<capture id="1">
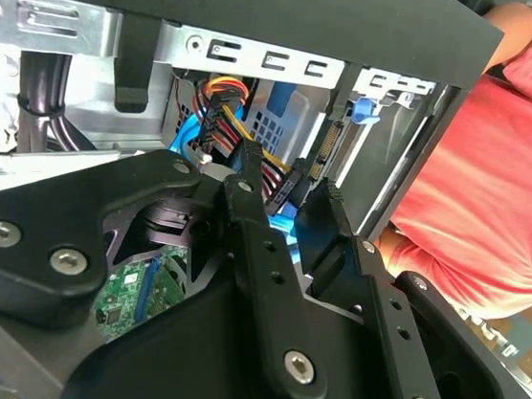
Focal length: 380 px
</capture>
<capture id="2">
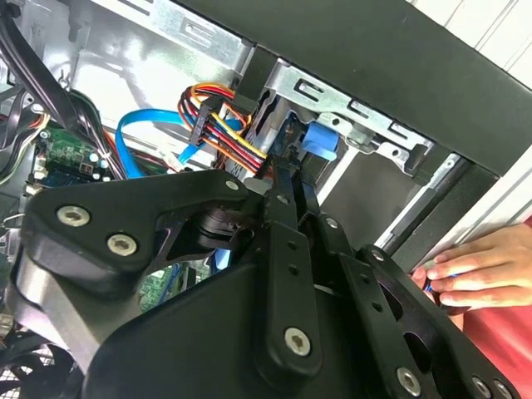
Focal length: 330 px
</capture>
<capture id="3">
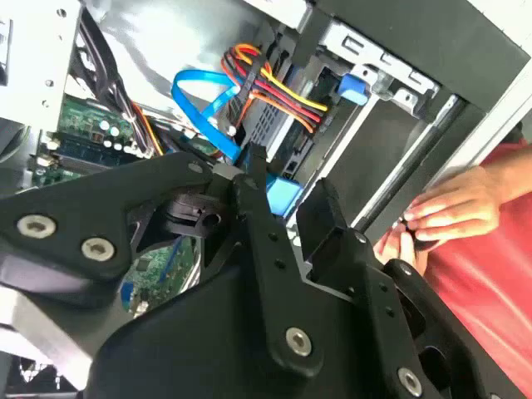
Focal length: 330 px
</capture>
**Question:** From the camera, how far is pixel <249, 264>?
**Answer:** 80 mm

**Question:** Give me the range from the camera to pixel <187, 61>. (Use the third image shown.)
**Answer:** 307 mm

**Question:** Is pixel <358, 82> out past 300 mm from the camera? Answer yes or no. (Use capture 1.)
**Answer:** No

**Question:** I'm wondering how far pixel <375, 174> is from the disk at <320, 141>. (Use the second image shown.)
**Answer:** 100 mm

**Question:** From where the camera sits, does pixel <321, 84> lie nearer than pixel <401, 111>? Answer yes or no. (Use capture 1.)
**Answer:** Yes

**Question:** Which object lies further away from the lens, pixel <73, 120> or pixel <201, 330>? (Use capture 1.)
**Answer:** Pixel <73, 120>

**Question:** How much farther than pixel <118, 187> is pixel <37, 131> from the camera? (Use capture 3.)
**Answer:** 224 mm

